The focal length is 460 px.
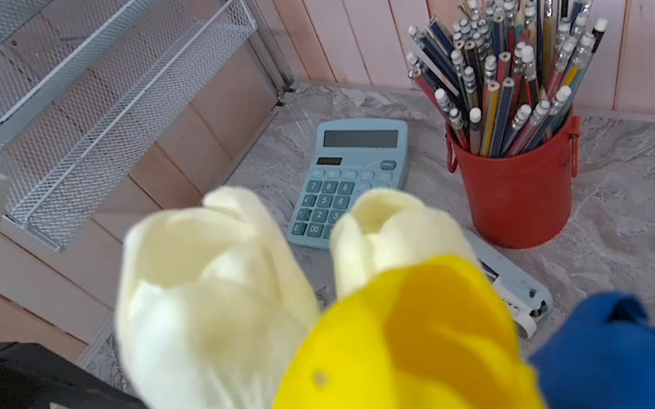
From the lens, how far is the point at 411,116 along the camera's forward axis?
1.889ft

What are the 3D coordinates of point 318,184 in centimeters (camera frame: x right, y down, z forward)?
(-0.9, -2.1, 53.9)

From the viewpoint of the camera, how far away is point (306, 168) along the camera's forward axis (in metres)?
0.597

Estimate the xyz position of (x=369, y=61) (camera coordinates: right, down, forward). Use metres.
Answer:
(0.061, -0.186, 0.646)

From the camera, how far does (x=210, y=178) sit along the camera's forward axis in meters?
0.723

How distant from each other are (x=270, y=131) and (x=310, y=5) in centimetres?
17.1

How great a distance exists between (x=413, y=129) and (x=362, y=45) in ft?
0.502

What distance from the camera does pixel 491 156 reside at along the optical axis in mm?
330

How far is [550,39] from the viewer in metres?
0.285

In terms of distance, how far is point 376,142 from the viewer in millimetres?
526

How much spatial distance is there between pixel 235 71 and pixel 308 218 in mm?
298

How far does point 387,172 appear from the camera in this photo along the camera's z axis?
50.2 centimetres

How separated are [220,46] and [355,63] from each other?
0.640 feet

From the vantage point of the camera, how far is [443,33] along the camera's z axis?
346 mm

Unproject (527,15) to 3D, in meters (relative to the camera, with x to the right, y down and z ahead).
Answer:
(0.130, -0.114, 0.288)

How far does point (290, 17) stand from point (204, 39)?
0.172 metres

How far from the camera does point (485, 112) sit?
30.0 centimetres
